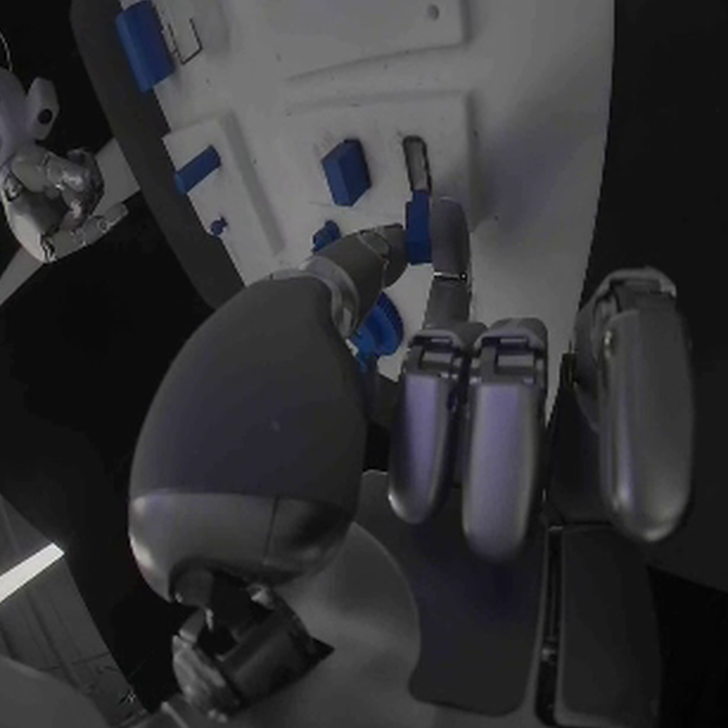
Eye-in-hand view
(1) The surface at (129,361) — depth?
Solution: Its depth is about 130 centimetres.
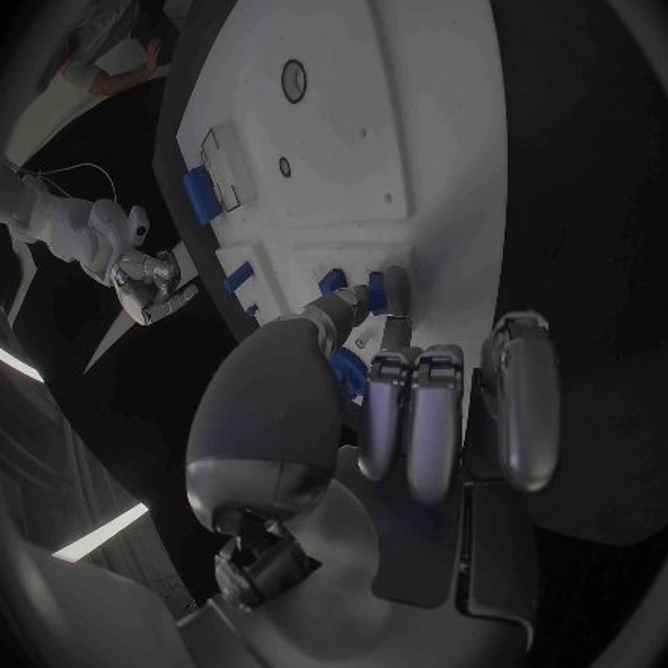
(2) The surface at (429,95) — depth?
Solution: Its depth is about 7 centimetres.
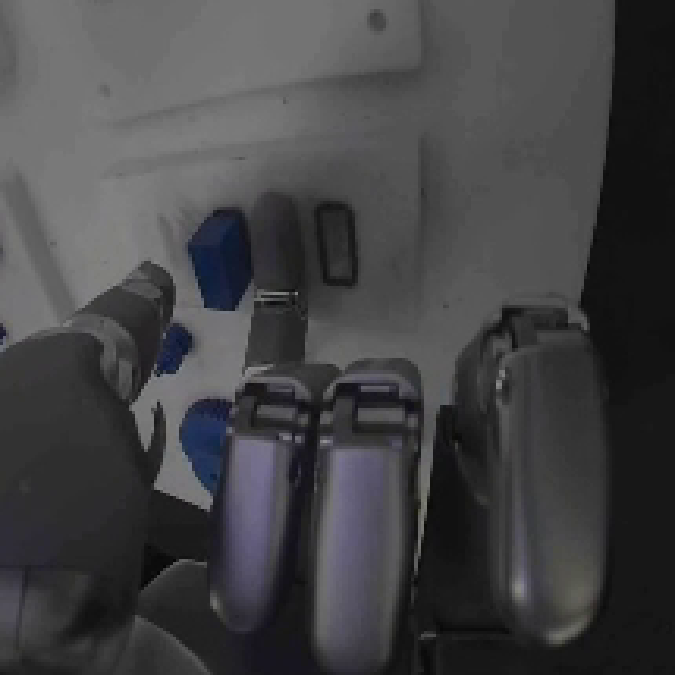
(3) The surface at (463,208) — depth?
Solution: Its depth is about 12 centimetres.
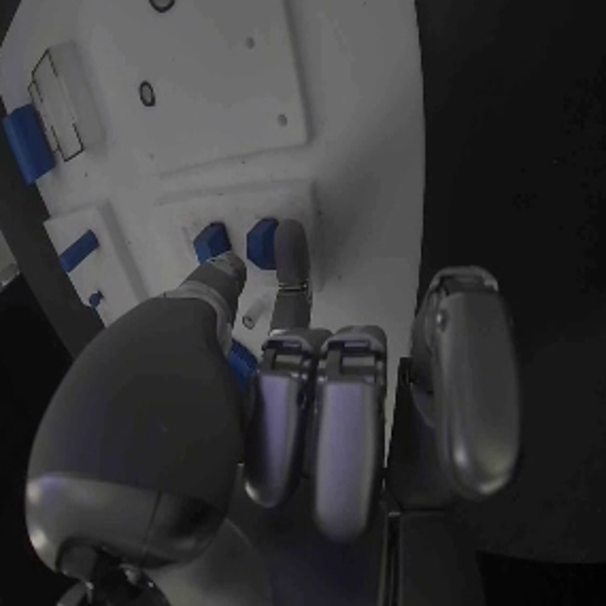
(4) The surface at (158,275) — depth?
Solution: Its depth is about 23 centimetres.
